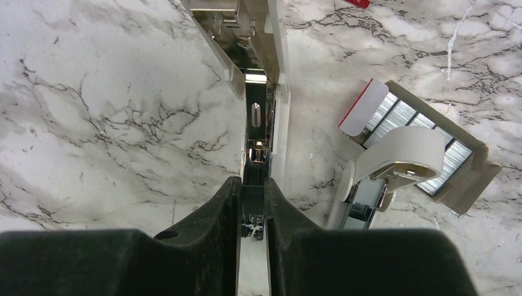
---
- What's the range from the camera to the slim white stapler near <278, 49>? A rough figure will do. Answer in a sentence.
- I'd estimate 99 mm.
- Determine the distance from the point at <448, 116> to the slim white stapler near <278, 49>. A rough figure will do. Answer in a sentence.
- I get 123 mm.
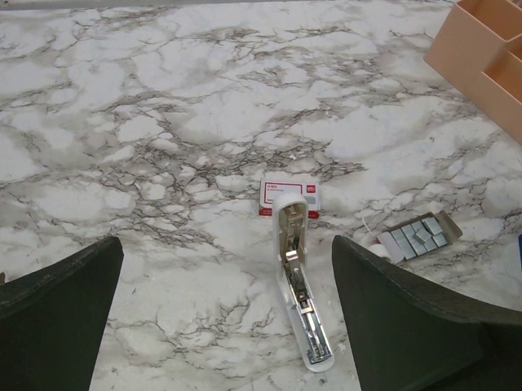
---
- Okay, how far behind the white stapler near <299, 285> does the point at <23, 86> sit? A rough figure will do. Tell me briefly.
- 139 mm, approximately.
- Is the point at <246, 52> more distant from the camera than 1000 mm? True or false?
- false
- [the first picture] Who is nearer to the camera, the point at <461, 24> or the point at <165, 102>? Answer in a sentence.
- The closer one is the point at <461, 24>.
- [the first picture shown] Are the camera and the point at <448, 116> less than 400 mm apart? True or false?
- true
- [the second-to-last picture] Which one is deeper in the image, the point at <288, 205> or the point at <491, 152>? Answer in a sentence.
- The point at <491, 152> is deeper.
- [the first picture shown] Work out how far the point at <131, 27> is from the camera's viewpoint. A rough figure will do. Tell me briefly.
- Estimated at 182 mm.
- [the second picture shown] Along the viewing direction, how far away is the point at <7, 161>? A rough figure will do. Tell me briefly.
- About 420 mm from the camera.
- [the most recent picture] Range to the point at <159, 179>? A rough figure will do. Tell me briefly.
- Roughly 419 mm from the viewpoint.
